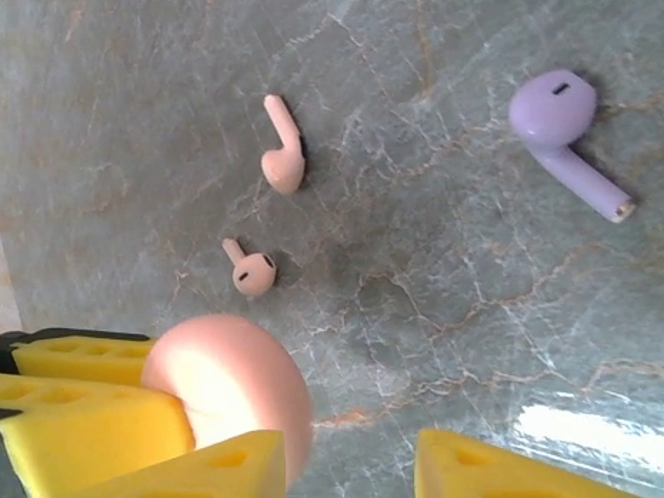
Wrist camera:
Starting your eye at the lilac earbud located at (553, 109) in the image and moving it to the pink earbud located at (283, 163), does your gaze move left or right?
left
Suppose the lilac earbud located at (553, 109) leans over sideways onto the pink earbud located at (283, 163). Which side of the lilac earbud located at (553, 109) should be propped, left or right, camera's view?
left
With equal real widths, which would appear narrower in the image: the lilac earbud located at (553, 109) or the pink earbud located at (283, 163)?
the pink earbud
